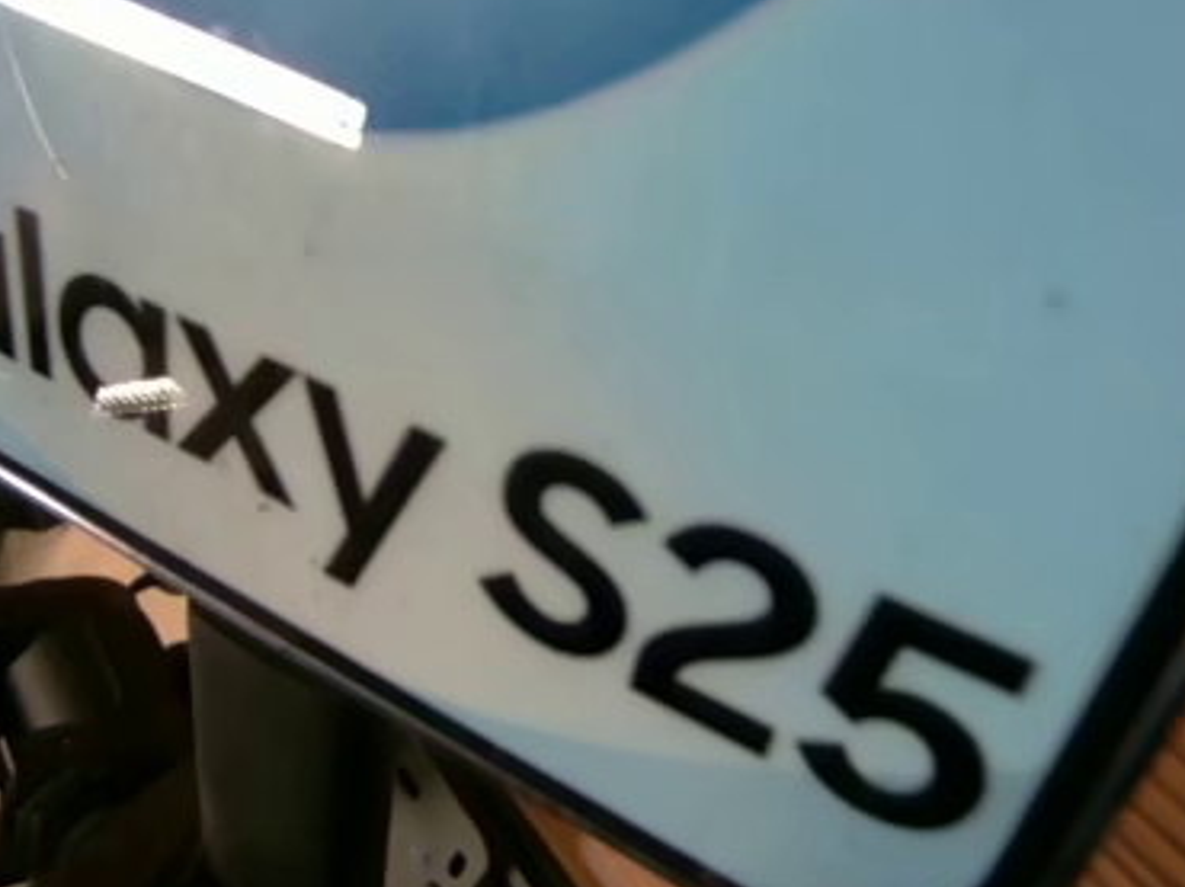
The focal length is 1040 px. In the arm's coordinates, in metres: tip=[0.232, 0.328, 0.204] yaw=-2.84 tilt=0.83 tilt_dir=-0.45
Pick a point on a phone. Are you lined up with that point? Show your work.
Phone: at (763, 206)
Where the gripper would land, going straight down: (1085, 573)
Offset right in the picture ≈ 0.047 m (measured in the arm's xy plane; from this camera angle, the point appears left of the landing spot)
Offset up in the picture ≈ 0.034 m
Picture right, in the arm's axes = (cos(yaw), sin(yaw)) = (cos(-2.84), sin(-2.84)) = (-0.955, -0.297)
Picture up, in the arm's axes = (-sin(yaw), cos(yaw)) = (0.297, -0.955)
Move = offset right * picture right + offset up * picture up = 0.047 * (-0.955, -0.297) + 0.034 * (0.297, -0.955) = (-0.035, -0.046) m
Target = tip + move = (0.232, 0.328) + (-0.035, -0.046) = (0.197, 0.282) m
Length of the move = sqrt((-0.035)^2 + (-0.046)^2) = 0.058 m
Lined up (within 0.02 m)? 0.058 >= 0.02, so no
